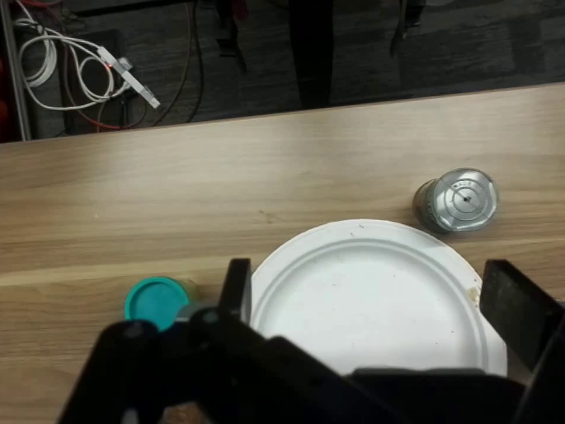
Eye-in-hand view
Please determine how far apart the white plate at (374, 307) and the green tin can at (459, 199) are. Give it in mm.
Around 117 millimeters.
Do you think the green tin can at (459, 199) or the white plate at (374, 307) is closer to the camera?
The green tin can.
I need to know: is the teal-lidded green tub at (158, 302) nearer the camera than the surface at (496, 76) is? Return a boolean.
True
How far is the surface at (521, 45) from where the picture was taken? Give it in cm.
Around 138.9 centimeters.
